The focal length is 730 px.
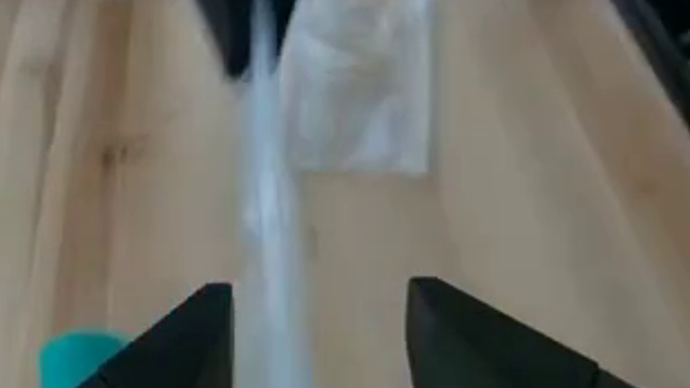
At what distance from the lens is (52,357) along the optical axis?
0.994 feet

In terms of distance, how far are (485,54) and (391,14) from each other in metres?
0.07

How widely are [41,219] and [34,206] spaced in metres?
0.01

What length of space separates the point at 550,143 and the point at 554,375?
36.5 cm

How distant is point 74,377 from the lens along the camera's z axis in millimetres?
295

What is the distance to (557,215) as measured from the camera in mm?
395

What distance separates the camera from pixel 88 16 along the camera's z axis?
50.8 centimetres

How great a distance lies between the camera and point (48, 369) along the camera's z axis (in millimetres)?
303

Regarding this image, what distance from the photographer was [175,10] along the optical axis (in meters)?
0.51

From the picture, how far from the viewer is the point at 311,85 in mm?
451

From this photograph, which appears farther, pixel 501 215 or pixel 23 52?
pixel 23 52

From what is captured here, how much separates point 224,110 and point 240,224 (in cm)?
9.0

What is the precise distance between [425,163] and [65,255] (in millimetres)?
206

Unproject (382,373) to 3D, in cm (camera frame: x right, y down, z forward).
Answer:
(1.6, 8.3, 33.9)

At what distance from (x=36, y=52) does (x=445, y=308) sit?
46.6cm

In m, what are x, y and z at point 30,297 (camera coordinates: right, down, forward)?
(-0.165, 0.055, 0.361)

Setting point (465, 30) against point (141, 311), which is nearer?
point (141, 311)

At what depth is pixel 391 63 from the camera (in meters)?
0.47

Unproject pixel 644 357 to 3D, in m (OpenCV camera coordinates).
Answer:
(0.132, 0.074, 0.346)

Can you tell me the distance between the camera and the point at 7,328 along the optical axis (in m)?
0.35

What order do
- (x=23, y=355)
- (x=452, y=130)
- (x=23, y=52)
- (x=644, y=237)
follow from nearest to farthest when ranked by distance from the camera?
(x=23, y=355), (x=644, y=237), (x=452, y=130), (x=23, y=52)

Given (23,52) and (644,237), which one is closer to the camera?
(644,237)

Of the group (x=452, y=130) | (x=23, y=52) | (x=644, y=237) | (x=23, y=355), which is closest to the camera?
(x=23, y=355)
